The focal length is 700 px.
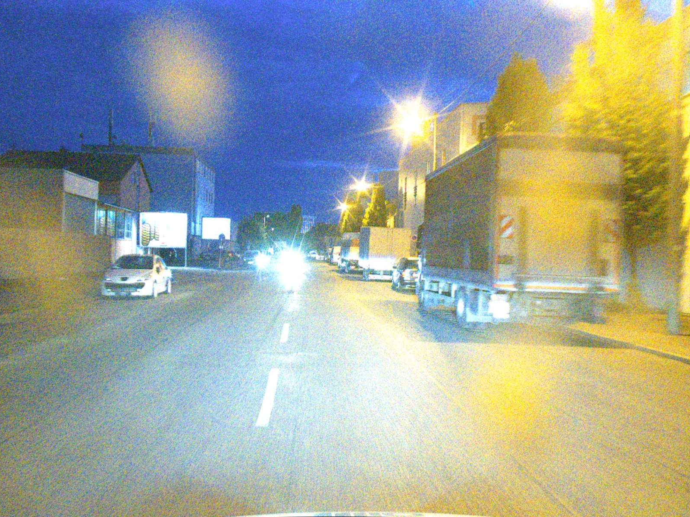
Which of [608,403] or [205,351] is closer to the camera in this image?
[608,403]

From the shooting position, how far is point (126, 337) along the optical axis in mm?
12622

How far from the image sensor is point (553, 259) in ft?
44.7

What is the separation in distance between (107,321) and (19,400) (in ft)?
29.4

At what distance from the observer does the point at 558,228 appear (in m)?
13.6

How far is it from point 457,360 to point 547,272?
13.6 ft

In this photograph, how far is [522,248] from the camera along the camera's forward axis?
13.5 meters

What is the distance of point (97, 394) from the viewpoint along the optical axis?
7.31m

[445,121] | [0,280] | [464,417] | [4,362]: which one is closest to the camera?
[464,417]

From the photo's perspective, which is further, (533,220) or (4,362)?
(533,220)

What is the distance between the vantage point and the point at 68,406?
6.69m

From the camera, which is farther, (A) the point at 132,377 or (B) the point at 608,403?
(A) the point at 132,377

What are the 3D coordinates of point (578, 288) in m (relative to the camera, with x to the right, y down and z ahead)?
(4.54, 0.55, 13.64)

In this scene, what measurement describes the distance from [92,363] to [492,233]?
777cm

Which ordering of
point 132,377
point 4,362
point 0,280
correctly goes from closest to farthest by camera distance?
1. point 132,377
2. point 4,362
3. point 0,280

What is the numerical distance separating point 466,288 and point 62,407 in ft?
35.3

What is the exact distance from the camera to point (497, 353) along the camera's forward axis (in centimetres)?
1124

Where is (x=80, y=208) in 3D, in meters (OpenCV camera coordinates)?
(-16.71, -3.02, 43.71)

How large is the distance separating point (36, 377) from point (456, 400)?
496 cm

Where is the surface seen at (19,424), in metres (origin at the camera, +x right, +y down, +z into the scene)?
(-2.86, 1.39, 6.07)

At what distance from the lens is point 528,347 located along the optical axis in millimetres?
12303

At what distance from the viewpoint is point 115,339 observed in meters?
12.2

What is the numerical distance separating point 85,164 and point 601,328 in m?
66.4
